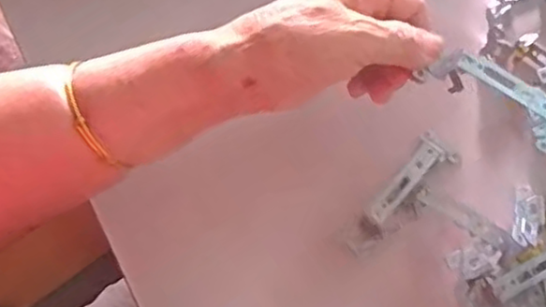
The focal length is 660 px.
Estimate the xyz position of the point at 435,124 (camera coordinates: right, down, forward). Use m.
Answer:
(0.115, -0.021, 0.457)

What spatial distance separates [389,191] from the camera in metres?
0.420

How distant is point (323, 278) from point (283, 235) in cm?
4.2

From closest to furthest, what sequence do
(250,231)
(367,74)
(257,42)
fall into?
1. (257,42)
2. (367,74)
3. (250,231)

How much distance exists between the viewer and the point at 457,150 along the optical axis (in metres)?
0.452

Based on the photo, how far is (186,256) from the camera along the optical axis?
46.2 centimetres

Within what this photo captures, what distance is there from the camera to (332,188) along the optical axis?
0.464 m

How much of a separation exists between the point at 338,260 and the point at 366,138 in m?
0.088

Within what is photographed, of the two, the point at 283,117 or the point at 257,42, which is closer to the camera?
the point at 257,42

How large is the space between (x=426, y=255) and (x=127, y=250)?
203 mm

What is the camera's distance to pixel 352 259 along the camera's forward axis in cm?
45.0

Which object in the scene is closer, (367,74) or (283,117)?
(367,74)

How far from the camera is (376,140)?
462 millimetres

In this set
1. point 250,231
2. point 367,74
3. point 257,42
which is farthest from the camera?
point 250,231

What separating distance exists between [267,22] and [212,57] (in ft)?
0.116

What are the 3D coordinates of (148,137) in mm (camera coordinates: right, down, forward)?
(-70, -9, 392)

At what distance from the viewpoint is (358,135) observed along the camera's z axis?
0.464m

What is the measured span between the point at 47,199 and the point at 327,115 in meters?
0.189

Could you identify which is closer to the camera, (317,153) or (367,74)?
(367,74)

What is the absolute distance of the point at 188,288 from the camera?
0.458 meters

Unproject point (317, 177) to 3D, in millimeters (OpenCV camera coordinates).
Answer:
(32, 17, 466)

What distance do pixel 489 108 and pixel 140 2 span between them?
29.7cm

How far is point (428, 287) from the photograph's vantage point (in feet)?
1.417
